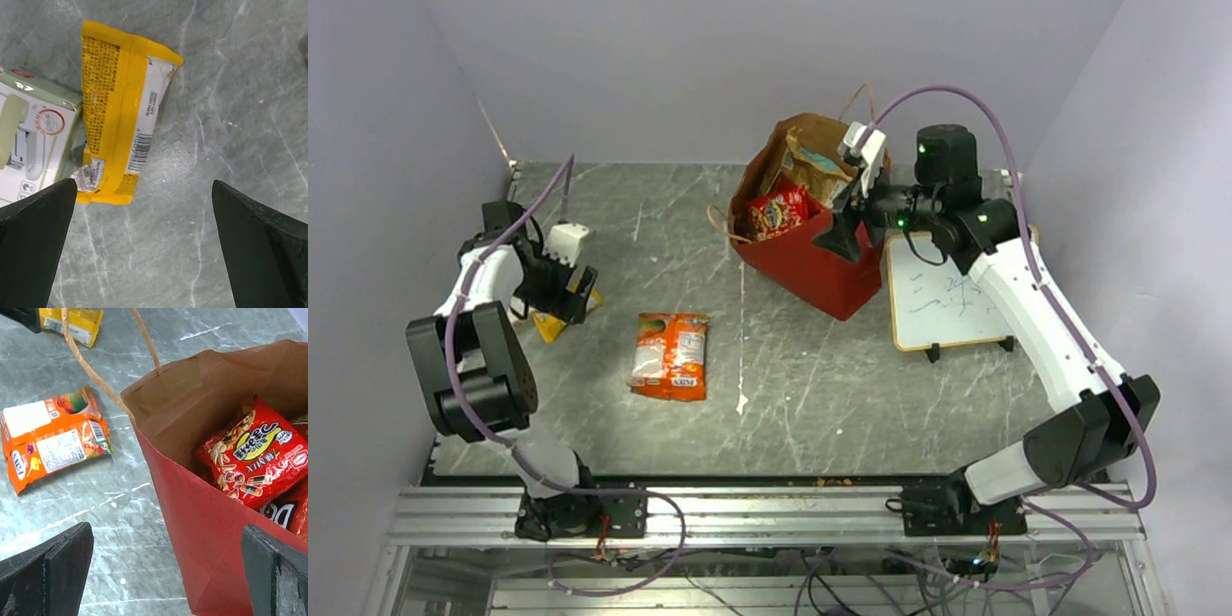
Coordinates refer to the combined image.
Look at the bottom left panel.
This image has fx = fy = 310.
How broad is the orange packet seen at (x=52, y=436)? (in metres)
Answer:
0.161 m
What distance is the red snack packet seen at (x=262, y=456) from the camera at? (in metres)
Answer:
0.317 m
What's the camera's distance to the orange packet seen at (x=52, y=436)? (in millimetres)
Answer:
449 mm
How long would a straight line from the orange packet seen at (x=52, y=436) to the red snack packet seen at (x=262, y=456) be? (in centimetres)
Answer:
30.6 cm
